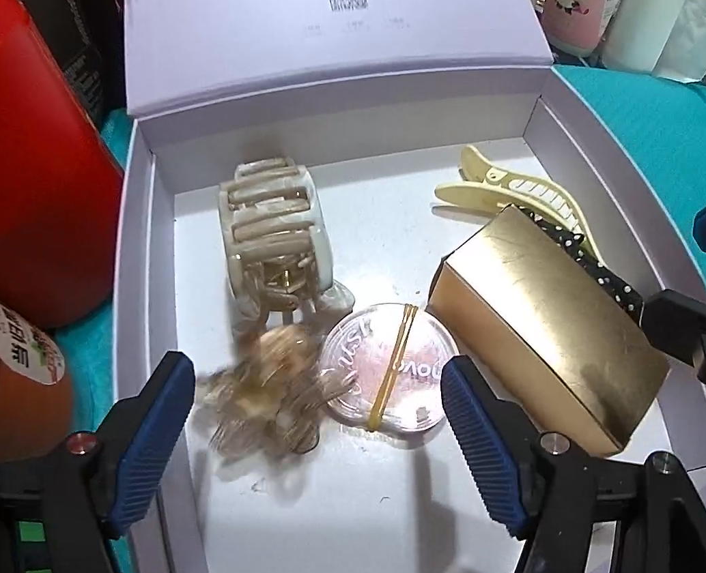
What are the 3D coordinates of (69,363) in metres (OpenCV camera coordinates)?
(-0.124, 0.038, 0.153)

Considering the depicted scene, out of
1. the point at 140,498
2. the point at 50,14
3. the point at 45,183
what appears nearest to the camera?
the point at 140,498

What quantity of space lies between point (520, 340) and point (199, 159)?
0.17m

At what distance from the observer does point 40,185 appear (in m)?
0.12

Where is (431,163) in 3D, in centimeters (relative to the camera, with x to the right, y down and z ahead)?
(4.4, -6.7, 22.1)

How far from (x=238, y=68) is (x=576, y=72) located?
0.27 metres

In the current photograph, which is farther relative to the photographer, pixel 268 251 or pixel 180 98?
pixel 180 98

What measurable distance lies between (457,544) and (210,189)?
0.669ft

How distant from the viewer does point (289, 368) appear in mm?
136

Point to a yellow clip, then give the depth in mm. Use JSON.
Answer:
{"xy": [514, 189], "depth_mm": 204}

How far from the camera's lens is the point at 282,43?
6.51 inches

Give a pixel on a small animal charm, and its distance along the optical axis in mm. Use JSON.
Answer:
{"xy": [261, 401], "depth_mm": 139}

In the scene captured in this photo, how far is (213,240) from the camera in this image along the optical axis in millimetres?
194

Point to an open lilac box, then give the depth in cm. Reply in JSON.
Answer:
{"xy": [152, 265], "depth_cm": 15.7}

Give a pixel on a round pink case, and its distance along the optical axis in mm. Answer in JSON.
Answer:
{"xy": [388, 374], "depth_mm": 157}

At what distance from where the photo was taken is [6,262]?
119 mm

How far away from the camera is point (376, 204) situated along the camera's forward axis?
0.21 meters

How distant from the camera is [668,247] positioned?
14.9 cm

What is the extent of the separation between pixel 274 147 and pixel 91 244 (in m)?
0.10

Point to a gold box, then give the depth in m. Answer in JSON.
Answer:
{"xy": [548, 333], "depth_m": 0.138}

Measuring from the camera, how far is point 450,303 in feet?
0.54

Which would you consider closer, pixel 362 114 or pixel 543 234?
pixel 543 234
